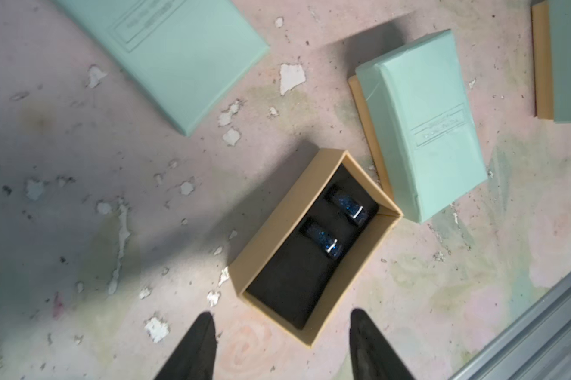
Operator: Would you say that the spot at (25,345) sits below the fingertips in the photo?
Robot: yes
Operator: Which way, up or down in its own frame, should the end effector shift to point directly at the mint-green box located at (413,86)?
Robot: up
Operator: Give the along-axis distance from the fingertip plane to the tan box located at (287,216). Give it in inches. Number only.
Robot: 1.8
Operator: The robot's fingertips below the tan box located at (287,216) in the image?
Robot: yes
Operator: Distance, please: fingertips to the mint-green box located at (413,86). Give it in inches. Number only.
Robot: 4.2
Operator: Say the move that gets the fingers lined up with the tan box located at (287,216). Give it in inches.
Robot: 0.1 to the right / 0.1 up
